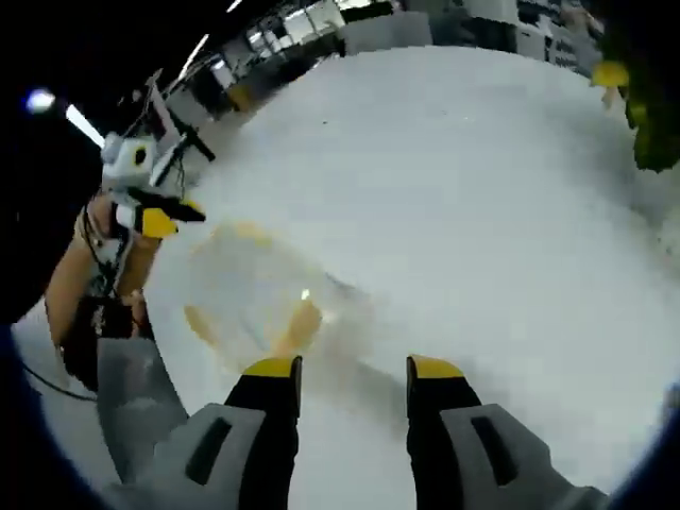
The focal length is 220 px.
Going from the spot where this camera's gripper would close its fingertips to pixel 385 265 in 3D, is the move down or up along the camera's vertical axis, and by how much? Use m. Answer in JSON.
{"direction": "up", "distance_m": 0.049}

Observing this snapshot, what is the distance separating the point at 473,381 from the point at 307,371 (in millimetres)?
152

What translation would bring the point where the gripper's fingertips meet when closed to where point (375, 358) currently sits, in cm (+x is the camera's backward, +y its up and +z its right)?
(-5.2, -3.1, 1.2)

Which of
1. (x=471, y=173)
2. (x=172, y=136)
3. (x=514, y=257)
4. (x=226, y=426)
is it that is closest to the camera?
(x=226, y=426)

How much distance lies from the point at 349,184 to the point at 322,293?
0.147m

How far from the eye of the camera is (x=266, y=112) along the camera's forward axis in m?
0.643

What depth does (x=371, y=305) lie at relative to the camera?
20.3cm

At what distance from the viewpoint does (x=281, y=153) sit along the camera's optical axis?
0.410 meters

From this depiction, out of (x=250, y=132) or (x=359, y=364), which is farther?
(x=250, y=132)

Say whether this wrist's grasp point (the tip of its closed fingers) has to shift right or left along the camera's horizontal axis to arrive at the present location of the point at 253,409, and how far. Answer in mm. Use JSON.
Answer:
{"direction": "left", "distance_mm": 44}

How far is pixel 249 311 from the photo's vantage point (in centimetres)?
26.2

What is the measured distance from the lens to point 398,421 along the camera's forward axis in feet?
0.481

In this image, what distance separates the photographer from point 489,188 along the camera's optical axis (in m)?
0.203

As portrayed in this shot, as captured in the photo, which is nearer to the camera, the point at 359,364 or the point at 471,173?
the point at 359,364

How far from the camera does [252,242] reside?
1.034 feet

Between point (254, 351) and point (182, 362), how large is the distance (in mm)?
203

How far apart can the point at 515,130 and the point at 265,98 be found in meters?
5.305

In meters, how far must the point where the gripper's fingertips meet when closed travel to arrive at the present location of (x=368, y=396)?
0.075

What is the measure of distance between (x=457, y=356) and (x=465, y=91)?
1.457 ft

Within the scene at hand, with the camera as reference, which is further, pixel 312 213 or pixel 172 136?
pixel 172 136

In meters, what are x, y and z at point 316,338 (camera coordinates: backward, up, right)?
(-0.211, -0.079, -0.032)

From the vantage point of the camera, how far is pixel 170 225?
17.9cm

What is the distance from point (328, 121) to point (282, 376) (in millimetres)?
455

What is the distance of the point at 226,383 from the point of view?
9.08 inches

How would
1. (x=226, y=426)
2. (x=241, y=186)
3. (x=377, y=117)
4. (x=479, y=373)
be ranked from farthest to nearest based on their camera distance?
(x=241, y=186), (x=377, y=117), (x=479, y=373), (x=226, y=426)

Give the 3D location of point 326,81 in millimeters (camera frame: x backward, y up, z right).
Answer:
(-569, 583, -72)

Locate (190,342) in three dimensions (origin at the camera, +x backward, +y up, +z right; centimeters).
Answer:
(-29.2, -14.2, -26.6)
